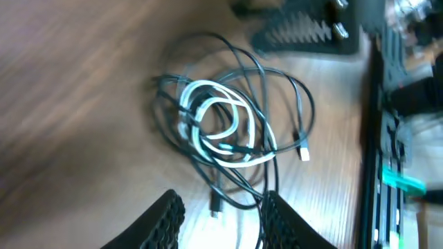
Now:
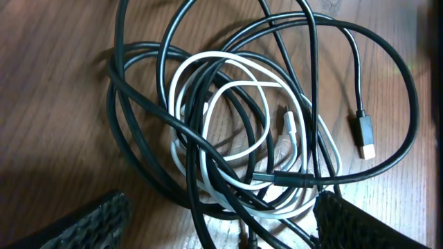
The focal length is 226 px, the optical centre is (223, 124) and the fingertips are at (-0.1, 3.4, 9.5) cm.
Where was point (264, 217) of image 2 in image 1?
[225, 166]
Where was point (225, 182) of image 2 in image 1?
[208, 147]
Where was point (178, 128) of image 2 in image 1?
[186, 114]
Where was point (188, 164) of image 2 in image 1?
[188, 132]
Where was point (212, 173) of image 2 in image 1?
[201, 141]
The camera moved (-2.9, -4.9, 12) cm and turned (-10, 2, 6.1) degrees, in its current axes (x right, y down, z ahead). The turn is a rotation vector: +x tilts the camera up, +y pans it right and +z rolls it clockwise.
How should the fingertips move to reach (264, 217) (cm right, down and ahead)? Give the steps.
Match in image 1: (225, 166)
Lens distortion: small
With the camera's turn undone = (225, 166) rotated by (10, -2, -6.1) degrees = (219, 126)
Shift in y = 126 - 217 = -91 px
Pixels from centre = 126 - 124 = 2 px
Depth = (focal length * move down - pixels from centre * move ahead) / shift = (226 * (-4.9) - 2 * 12) / (-91) = (-1107.4 - 24) / (-91) = -1131.4 / (-91) = 12.4 cm
Right of the camera = (x - centre x) * depth / focal length = (264 - 223) * 12.4 / 226 = 2.2 cm
Down from the camera = (y - centre y) * depth / focal length = (217 - 124) * 12.4 / 226 = 5.1 cm
Offset = (right, down, depth) - fingertips = (2.2, 5.1, 12.4) - (-0.1, 3.4, 9.5) = (2.3, 1.7, 2.9) cm
Between the fingers? no
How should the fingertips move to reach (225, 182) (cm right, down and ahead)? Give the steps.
Match in image 1: (208, 147)
Lens distortion: small
With the camera's turn undone = (208, 147) rotated by (10, -2, -6.1) degrees = (201, 109)
Shift in y = 109 - 182 = -73 px
Pixels from centre = 109 - 124 = -15 px
Depth = (focal length * move down - pixels from centre * move ahead) / shift = (226 * (-4.9) - (-15) * 12) / (-73) = (-1107.4 - (-180)) / (-73) = -927.4 / (-73) = 12.7 cm
Right of the camera = (x - centre x) * depth / focal length = (225 - 223) * 12.7 / 226 = 0.1 cm
Down from the camera = (y - centre y) * depth / focal length = (182 - 124) * 12.7 / 226 = 3.3 cm
Offset = (right, down, depth) - fingertips = (0.1, 3.3, 12.7) - (-0.1, 3.4, 9.5) = (0.2, -0.1, 3.2) cm
Between the fingers? no
